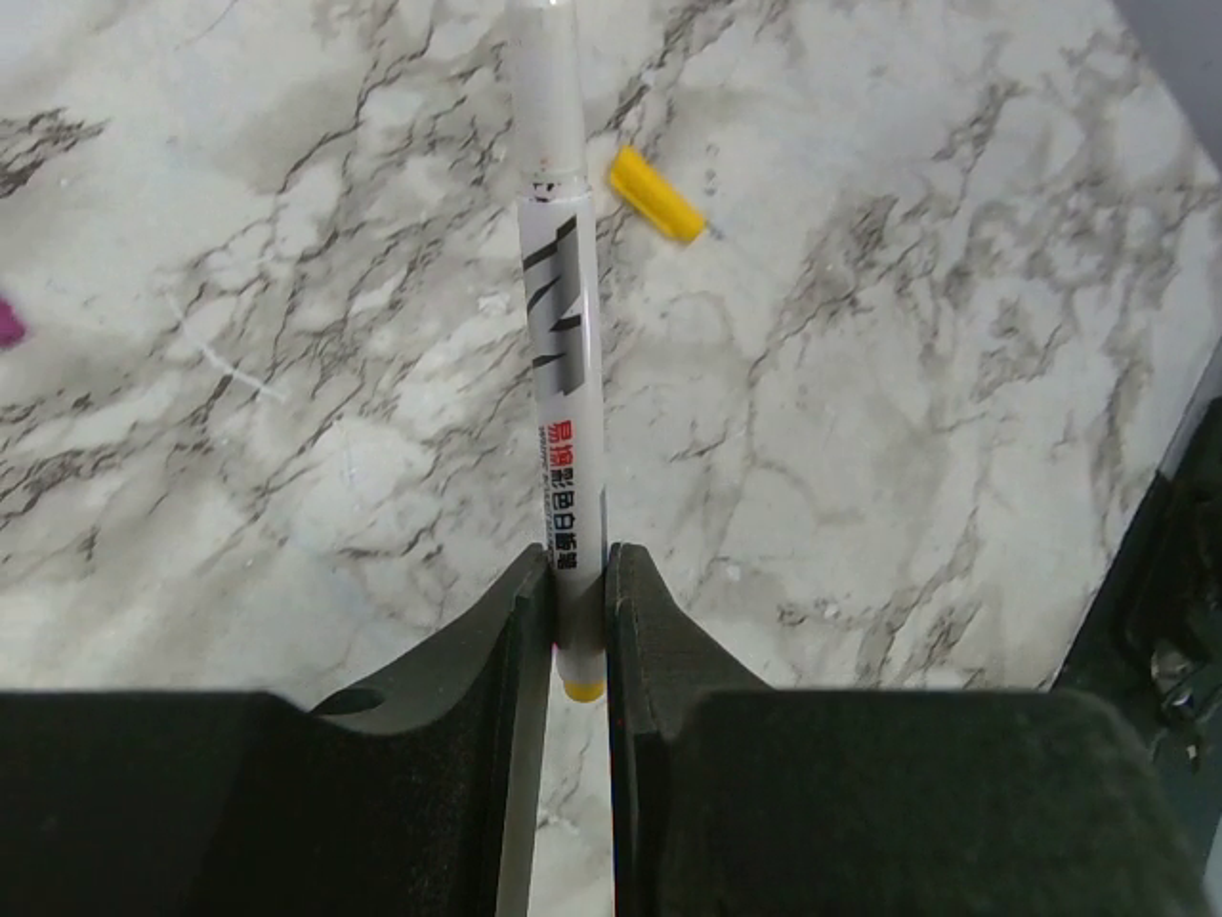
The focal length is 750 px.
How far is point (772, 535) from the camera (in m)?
0.276
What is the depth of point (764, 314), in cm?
29.5
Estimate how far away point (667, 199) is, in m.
0.271
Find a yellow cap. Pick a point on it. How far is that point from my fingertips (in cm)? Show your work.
Where the fingertips would meet: pixel (581, 561), depth ≈ 14.9 cm
Yellow cap: pixel (631, 172), depth ≈ 26.7 cm
Forward = object depth - fingertip depth = 26.7 - 14.9 = 11.8 cm
Right of the fingertips ≈ 1.2 cm
Down from the fingertips ≈ -12.4 cm
Straight-line distance = √(forward² + right² + down²) = √(11.8² + 1.2² + (-12.4)²) = 17.2 cm
